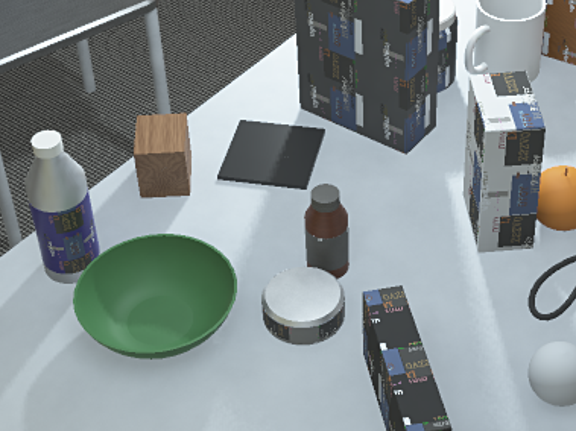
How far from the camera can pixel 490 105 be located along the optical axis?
1326 mm

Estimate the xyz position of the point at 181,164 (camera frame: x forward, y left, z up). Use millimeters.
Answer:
(1471, 120, 58)

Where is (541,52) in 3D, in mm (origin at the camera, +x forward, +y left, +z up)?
(1667, -326, 210)

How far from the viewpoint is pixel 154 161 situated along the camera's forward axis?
57.75 inches

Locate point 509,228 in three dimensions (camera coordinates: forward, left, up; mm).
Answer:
(1390, -236, -14)

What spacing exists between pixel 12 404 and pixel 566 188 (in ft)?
2.013

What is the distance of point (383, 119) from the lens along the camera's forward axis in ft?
5.006

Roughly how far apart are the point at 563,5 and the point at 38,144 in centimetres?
68.9

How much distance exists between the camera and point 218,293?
135.9 cm

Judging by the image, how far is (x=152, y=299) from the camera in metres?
1.379

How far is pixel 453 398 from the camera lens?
126.9 cm

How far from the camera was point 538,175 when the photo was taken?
1.341 meters

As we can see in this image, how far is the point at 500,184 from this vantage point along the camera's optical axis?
1.346 metres

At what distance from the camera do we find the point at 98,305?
1.354m
